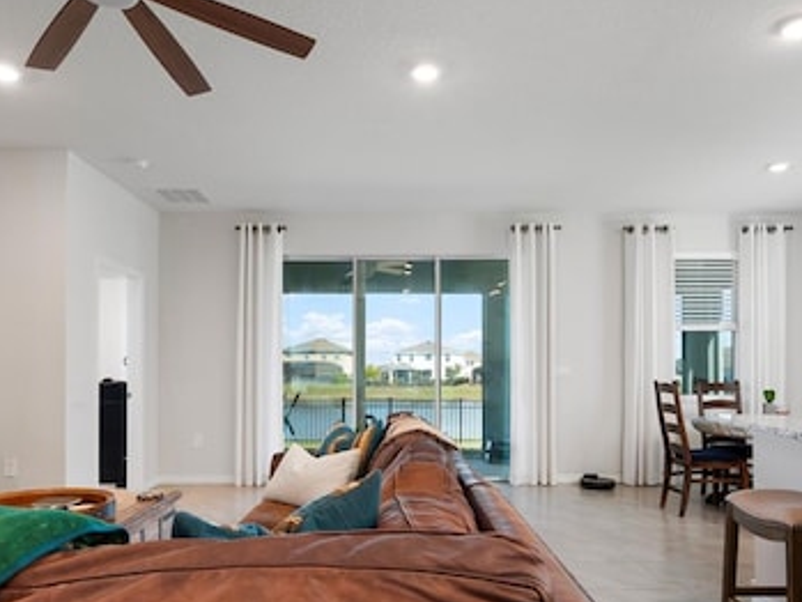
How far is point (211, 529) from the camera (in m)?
1.149
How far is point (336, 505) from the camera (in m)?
1.317
